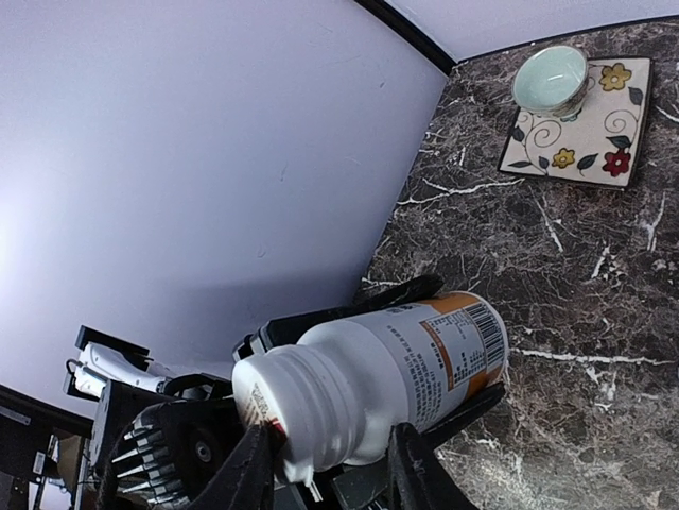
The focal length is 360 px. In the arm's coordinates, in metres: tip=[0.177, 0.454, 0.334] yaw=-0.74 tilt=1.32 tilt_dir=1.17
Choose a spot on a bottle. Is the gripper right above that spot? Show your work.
Bottle: at (368, 372)
Spot straight below the gripper: (331, 440)
Gap right in the picture ≈ 0.014 m
Gap up in the picture ≈ 0.017 m
Picture right, in the arm's axes = (cos(yaw), sin(yaw)) = (cos(-0.74), sin(-0.74)) = (0.738, -0.674)
Picture up, in the arm's axes = (-sin(yaw), cos(yaw)) = (0.674, 0.738)
Move = gap right * picture right + gap up * picture up = 0.014 * (0.738, -0.674) + 0.017 * (0.674, 0.738) = (0.022, 0.003) m
Goal = tip + move = (0.177, 0.454) + (0.022, 0.003) = (0.199, 0.457) m
Distance to move = sqrt(0.022^2 + 0.003^2) = 0.022 m
Lined up (within 0.02 m)? 0.022 >= 0.02, so no
